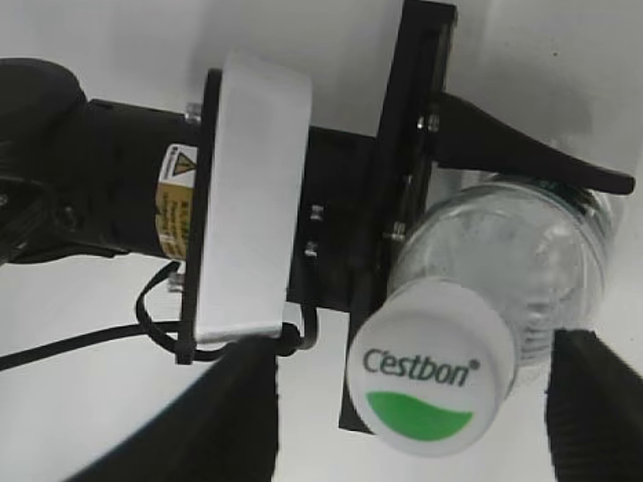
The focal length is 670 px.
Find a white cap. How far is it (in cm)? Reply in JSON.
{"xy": [431, 362], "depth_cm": 11.5}
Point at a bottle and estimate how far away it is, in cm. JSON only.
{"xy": [501, 266], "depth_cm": 16.6}
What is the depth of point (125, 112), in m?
0.231
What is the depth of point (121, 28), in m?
0.328
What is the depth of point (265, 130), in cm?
15.2
